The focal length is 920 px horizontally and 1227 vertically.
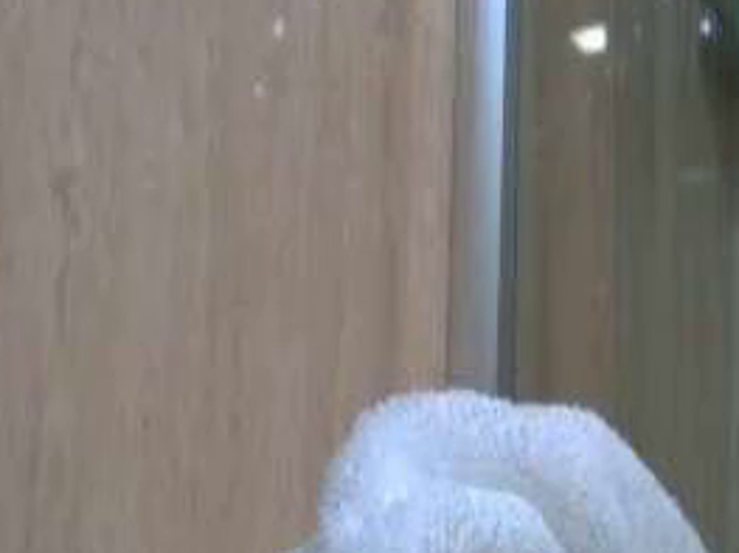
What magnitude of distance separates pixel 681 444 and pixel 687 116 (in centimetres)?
17.6

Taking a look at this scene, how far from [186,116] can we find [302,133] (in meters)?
0.099

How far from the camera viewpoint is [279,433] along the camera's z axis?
0.564 metres

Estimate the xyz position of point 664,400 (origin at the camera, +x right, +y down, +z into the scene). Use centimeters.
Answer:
(20.8, 6.7, 65.5)

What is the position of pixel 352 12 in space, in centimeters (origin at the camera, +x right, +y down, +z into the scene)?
(-1.2, -13.3, 64.6)

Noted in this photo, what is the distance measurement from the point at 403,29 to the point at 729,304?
0.274m

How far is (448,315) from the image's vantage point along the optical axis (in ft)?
2.395

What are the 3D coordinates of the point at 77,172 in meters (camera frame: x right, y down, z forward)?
(-0.144, -0.038, 0.452)

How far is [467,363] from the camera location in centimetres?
72.1

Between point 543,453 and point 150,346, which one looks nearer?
point 543,453

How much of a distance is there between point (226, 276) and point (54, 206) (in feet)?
0.387

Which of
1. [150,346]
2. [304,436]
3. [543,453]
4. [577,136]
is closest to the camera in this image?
[543,453]

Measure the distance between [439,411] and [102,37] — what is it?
32.2 cm

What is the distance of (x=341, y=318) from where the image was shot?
621 mm

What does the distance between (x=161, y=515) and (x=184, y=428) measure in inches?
1.52

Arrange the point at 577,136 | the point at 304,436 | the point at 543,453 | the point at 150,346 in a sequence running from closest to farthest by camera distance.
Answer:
1. the point at 543,453
2. the point at 150,346
3. the point at 304,436
4. the point at 577,136

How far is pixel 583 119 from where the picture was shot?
72.2 cm

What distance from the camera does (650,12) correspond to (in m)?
0.703

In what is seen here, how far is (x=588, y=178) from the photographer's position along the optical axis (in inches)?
28.03

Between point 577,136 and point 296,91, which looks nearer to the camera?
point 296,91

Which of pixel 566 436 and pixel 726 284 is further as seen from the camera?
pixel 726 284

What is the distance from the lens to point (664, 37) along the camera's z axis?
0.695 metres

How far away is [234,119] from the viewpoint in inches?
21.43
